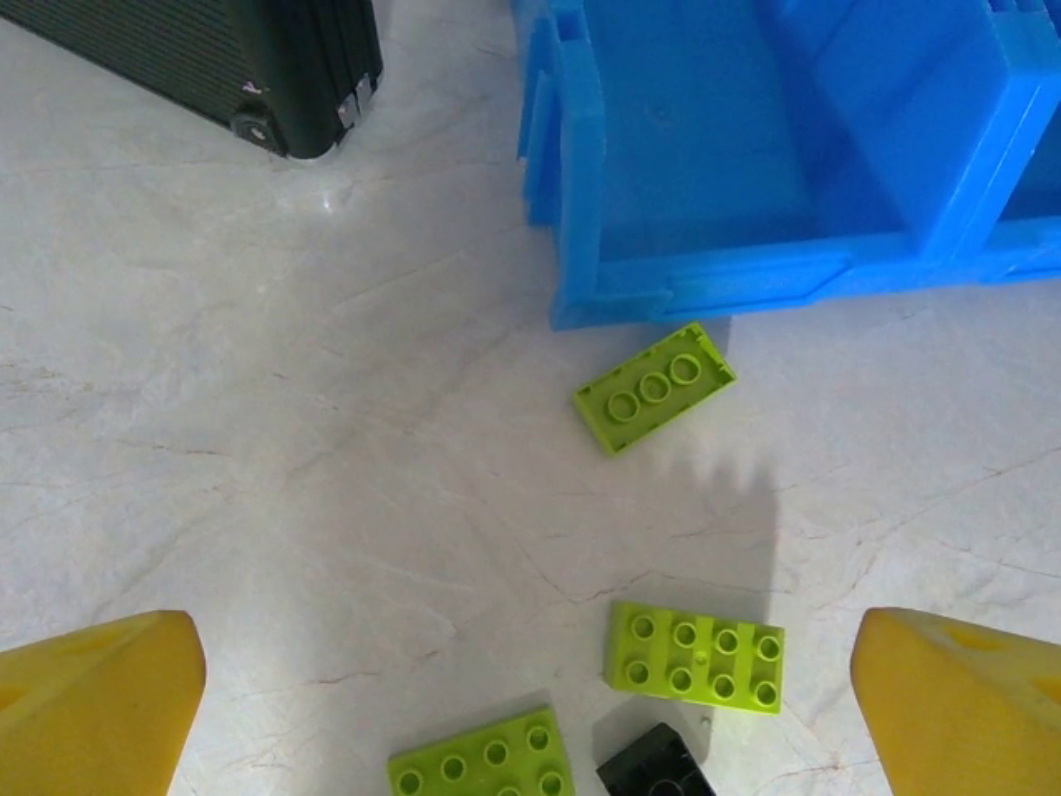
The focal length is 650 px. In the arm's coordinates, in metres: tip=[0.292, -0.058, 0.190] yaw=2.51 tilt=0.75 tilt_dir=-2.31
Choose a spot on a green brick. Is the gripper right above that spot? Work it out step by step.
Green brick: at (624, 405)
Where the gripper would land: (482, 613)
Gap right in the image ~ 0.059 m
Gap up in the image ~ 0.083 m
Image right, in the arm's axes = (cos(yaw), sin(yaw)) = (cos(2.51), sin(2.51)) = (-0.807, 0.590)
Image up, in the arm's axes = (-sin(yaw), cos(yaw)) = (-0.590, -0.807)
Move = gap right * image right + gap up * image up = 0.059 * (-0.807, 0.590) + 0.083 * (-0.590, -0.807) = (-0.097, -0.032) m
Target = tip + move = (0.292, -0.058) + (-0.097, -0.032) = (0.195, -0.090) m
Length of the move = sqrt((-0.097)**2 + (-0.032)**2) = 0.102 m
Lined up (within 0.02 m)? 0.102 >= 0.02, so no
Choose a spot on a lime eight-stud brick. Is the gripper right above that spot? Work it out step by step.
Lime eight-stud brick: at (506, 758)
Where the gripper would land: (482, 613)
Gap right in the image ~ 0.009 m
Gap up in the image ~ -0.049 m
Image right, in the arm's axes = (cos(yaw), sin(yaw)) = (cos(2.51), sin(2.51)) = (-0.807, 0.590)
Image up, in the arm's axes = (-sin(yaw), cos(yaw)) = (-0.590, -0.807)
Move = gap right * image right + gap up * image up = 0.009 * (-0.807, 0.590) + (-0.049) * (-0.590, -0.807) = (0.022, 0.045) m
Target = tip + move = (0.292, -0.058) + (0.022, 0.045) = (0.314, -0.013) m
Length of the move = sqrt(0.022**2 + 0.045**2) = 0.050 m
Lined up (within 0.02 m)? 0.050 >= 0.02, so no
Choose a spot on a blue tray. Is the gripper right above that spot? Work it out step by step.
Blue tray: at (735, 156)
Where the gripper would land: (482, 613)
Gap right in the image ~ 0.122 m
Gap up in the image ~ 0.209 m
Image right, in the arm's axes = (cos(yaw), sin(yaw)) = (cos(2.51), sin(2.51)) = (-0.807, 0.590)
Image up, in the arm's axes = (-sin(yaw), cos(yaw)) = (-0.590, -0.807)
Move = gap right * image right + gap up * image up = 0.122 * (-0.807, 0.590) + 0.209 * (-0.590, -0.807) = (-0.222, -0.097) m
Target = tip + move = (0.292, -0.058) + (-0.222, -0.097) = (0.070, -0.155) m
Length of the move = sqrt((-0.222)**2 + (-0.097)**2) = 0.242 m
Lined up (within 0.02 m)? 0.242 >= 0.02, so no
